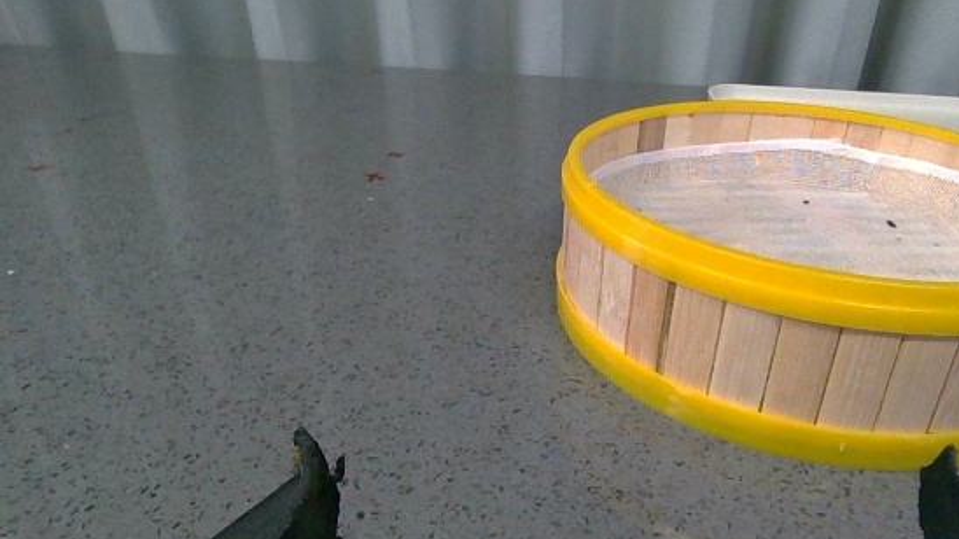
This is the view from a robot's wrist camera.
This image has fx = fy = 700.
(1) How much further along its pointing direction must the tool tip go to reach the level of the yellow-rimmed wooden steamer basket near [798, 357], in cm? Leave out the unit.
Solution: 10.2
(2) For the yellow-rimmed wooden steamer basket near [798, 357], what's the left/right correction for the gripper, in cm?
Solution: right by 6.3
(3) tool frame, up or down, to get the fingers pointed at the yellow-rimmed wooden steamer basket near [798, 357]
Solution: down
